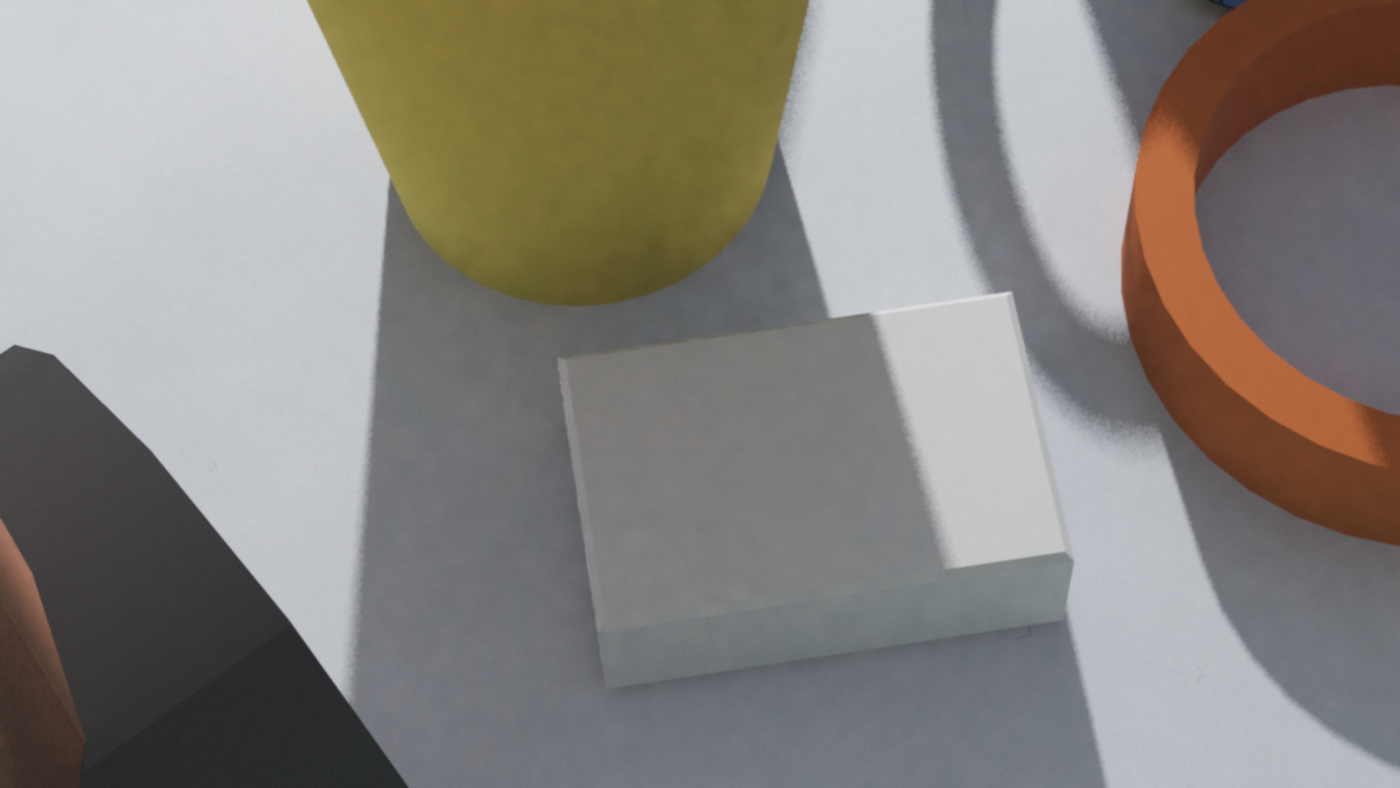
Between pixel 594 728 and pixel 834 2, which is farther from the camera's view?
pixel 834 2

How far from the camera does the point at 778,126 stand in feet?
1.62

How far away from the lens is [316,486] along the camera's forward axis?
19.25 inches

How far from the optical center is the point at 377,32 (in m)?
0.43

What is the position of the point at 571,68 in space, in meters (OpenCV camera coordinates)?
(-0.017, -0.044, 0.426)

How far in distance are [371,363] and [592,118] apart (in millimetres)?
77

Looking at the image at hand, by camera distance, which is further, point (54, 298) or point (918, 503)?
point (54, 298)

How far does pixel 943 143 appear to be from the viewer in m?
0.52

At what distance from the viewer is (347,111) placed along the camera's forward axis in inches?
20.55

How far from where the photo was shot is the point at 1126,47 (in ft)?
1.72

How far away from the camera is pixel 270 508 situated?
1.599 feet

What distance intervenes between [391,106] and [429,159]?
0.044ft

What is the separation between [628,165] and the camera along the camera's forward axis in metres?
0.46

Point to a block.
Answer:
(814,490)

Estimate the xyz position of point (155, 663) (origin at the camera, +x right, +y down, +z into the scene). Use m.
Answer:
(-0.046, 0.023, 0.263)

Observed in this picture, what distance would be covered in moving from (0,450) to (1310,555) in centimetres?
25.4

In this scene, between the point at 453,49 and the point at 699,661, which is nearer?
the point at 453,49
